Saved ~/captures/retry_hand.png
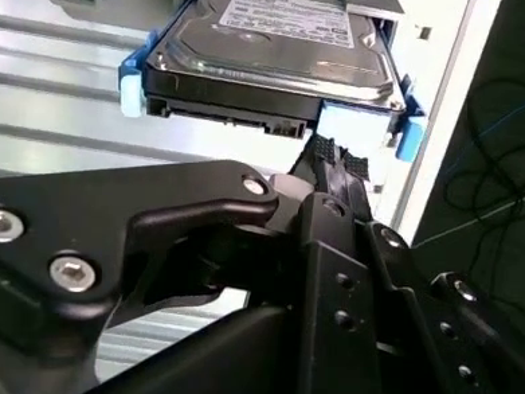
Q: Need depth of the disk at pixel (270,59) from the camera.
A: ~21.2 centimeters
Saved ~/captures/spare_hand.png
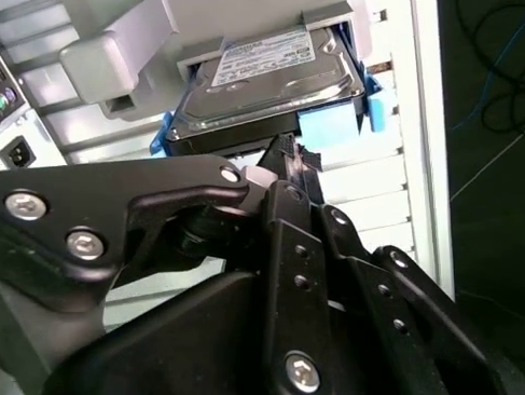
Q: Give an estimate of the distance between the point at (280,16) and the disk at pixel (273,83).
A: ~11.8 centimeters
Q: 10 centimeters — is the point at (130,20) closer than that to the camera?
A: no
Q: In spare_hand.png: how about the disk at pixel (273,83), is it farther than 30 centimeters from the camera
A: no
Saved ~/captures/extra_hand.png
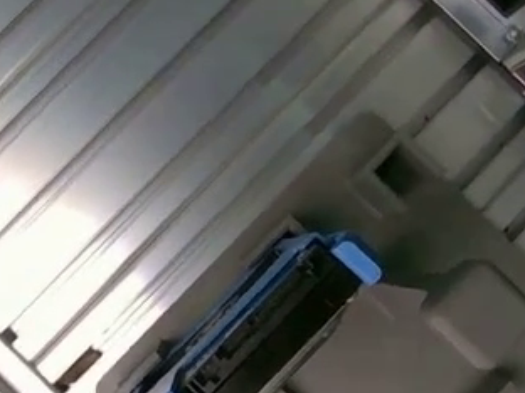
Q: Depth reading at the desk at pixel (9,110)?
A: ~36.2 centimeters
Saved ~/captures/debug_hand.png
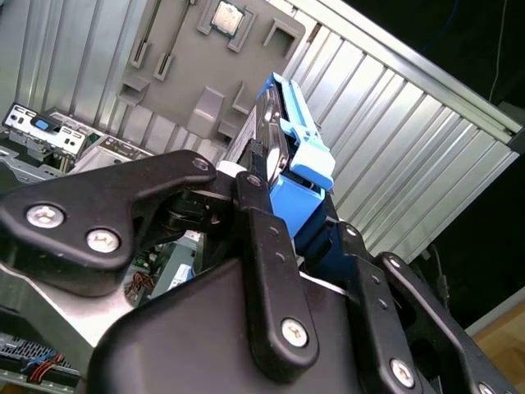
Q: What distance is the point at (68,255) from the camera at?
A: ~6.0 centimeters
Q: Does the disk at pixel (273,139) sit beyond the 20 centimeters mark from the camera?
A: no
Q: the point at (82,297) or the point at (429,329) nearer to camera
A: the point at (82,297)
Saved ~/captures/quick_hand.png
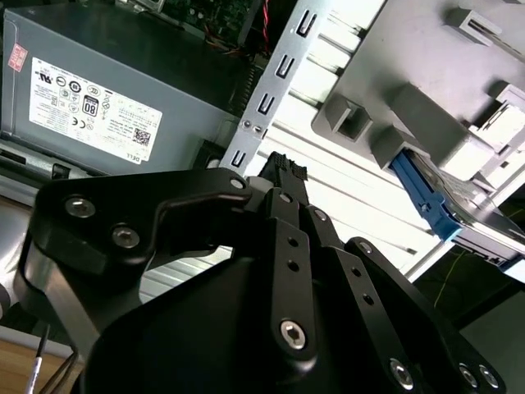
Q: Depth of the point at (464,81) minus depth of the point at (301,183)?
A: ~17.6 centimeters
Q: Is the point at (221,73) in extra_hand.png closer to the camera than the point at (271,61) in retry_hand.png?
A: no
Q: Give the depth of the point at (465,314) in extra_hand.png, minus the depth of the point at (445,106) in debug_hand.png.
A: -28.8 centimeters
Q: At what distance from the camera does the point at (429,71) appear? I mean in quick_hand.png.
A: ~32.0 centimeters
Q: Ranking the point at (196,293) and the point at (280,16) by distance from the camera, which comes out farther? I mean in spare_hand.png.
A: the point at (280,16)
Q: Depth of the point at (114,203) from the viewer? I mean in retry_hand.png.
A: ~8.9 centimeters
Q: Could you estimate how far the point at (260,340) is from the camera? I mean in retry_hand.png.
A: ~8.2 centimeters
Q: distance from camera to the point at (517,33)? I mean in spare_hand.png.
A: ~108.6 centimeters
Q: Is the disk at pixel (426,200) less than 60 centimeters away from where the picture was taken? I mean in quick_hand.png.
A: yes
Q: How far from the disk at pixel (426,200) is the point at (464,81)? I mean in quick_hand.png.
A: ~14.8 centimeters
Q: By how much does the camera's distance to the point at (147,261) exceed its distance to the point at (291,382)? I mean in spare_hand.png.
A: ~3.9 centimeters
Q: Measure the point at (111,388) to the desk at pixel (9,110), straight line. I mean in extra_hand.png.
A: ~16.4 centimeters
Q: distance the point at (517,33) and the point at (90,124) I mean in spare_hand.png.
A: ~113.7 centimeters
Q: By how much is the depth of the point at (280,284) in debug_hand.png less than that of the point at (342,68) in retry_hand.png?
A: 14.5 centimeters
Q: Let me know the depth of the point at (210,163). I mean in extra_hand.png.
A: ~36.9 centimeters
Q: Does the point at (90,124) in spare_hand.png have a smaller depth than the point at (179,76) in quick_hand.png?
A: no
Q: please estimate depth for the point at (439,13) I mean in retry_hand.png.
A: ~32.7 centimeters
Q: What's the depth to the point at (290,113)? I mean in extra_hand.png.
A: ~37.5 centimeters
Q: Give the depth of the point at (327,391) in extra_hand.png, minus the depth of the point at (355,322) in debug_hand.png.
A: 27.5 centimeters
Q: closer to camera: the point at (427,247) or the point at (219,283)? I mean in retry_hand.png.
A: the point at (219,283)
